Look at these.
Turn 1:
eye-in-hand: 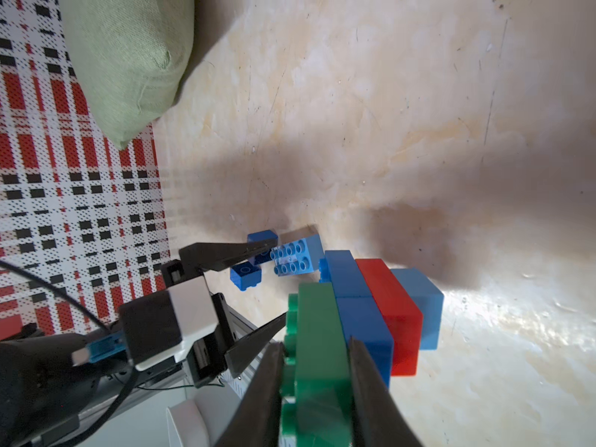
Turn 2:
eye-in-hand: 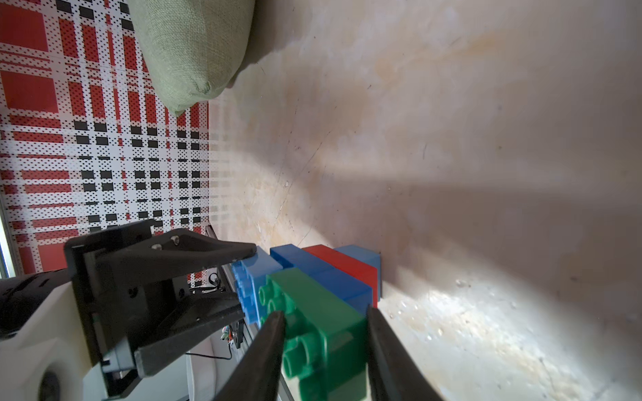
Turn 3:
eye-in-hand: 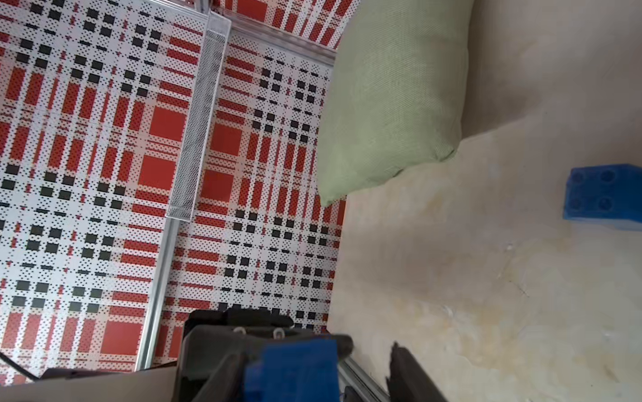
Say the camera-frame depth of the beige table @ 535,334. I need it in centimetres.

31.0

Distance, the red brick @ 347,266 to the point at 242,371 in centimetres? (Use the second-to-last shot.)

8.6

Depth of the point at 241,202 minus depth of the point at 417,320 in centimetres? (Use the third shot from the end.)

25.8

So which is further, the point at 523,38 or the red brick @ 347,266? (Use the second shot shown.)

red brick @ 347,266

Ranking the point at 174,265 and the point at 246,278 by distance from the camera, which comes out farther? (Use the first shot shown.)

point at 246,278

